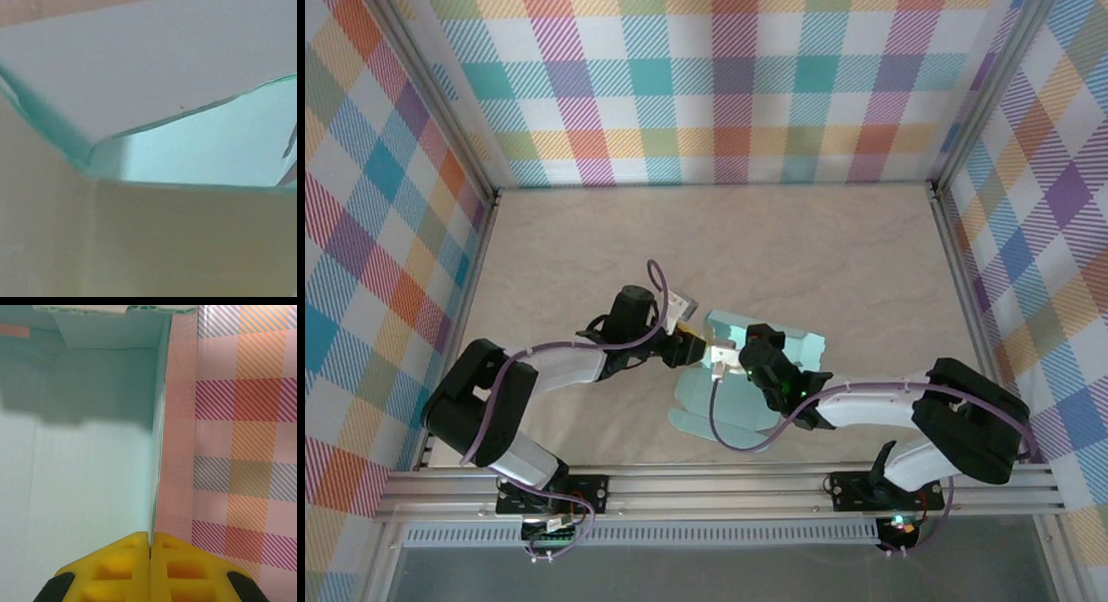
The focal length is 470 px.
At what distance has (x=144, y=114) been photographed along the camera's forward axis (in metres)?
0.08

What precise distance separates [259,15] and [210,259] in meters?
0.07

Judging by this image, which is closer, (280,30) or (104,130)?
(104,130)

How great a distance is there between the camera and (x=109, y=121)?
0.07m

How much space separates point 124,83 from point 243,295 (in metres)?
0.04

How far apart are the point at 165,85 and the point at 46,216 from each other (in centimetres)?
3.1

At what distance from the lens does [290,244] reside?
7.6cm

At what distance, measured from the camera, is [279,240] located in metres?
0.07

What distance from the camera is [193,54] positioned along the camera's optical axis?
0.313 feet

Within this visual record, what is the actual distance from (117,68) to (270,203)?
0.04 meters

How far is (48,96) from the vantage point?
0.245ft

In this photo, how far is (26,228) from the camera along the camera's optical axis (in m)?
0.08

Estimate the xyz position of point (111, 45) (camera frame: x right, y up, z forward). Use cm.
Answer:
(-0.7, 1.9, 9.0)

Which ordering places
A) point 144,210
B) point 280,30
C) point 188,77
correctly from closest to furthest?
point 144,210, point 188,77, point 280,30

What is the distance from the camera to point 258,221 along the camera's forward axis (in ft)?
0.24

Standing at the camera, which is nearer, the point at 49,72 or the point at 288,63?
the point at 49,72

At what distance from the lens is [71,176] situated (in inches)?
2.65

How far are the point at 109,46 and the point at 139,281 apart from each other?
1.72 inches

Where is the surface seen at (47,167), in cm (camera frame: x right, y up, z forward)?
(-1.5, -0.3, 7.1)

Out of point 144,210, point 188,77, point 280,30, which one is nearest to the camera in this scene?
point 144,210

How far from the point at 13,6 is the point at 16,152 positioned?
0.15m

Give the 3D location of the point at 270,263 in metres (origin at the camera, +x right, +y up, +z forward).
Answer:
(0.020, -0.019, 0.078)
